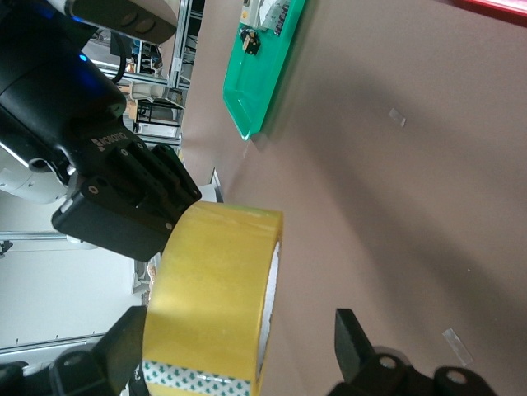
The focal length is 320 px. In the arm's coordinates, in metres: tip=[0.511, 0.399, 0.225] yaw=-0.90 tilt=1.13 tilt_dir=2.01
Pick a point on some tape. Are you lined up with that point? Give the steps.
Tape: pixel (207, 326)
Spot straight below the gripper: (499, 278)
Error right in the picture ≈ 0.017 m (as if seen from straight overhead; perspective puts the point's pixel left of the landing spot)
Error up in the picture ≈ 0.003 m
Picture right, in the arm's axes = (cos(yaw), sin(yaw)) = (cos(-0.90), sin(-0.90)) = (0.622, -0.783)
Picture up, in the arm's axes = (-sin(yaw), cos(yaw)) = (0.783, 0.622)
Move = error right × picture right + error up × picture up = 0.017 × (0.622, -0.783) + 0.003 × (0.783, 0.622) = (0.013, -0.011) m
New position = tip + move = (0.511, 0.399) + (0.013, -0.011) = (0.524, 0.388) m
Length of the move = √(0.013² + (-0.011)²) = 0.017 m
Lined up (within 0.02 m)? 0.017 < 0.02, so yes
